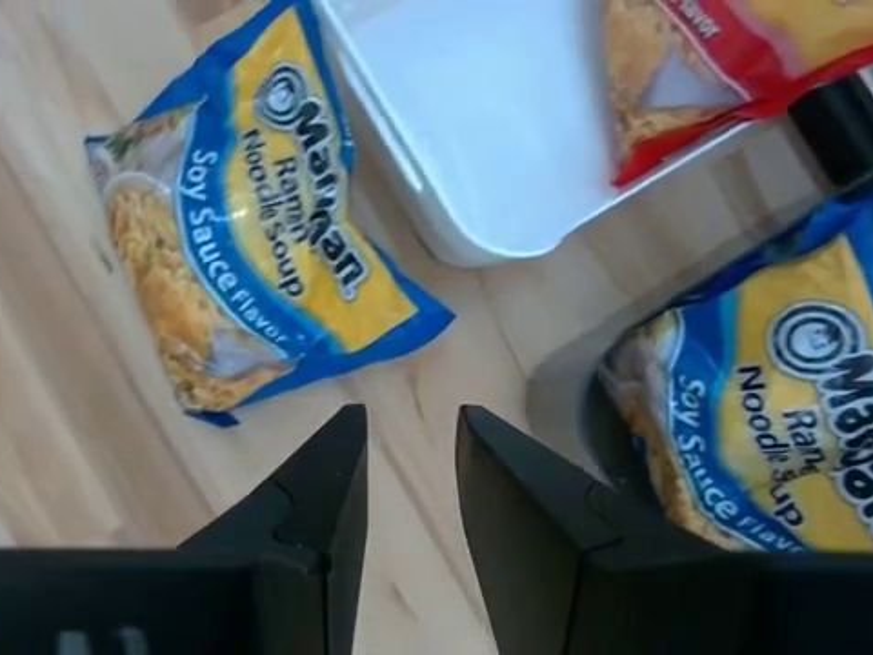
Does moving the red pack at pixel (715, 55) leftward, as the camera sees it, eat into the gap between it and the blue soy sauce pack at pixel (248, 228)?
yes
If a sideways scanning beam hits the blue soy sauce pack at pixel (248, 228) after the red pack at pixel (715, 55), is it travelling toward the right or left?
left
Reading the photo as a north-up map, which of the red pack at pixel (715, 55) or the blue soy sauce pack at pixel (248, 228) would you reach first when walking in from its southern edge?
the blue soy sauce pack
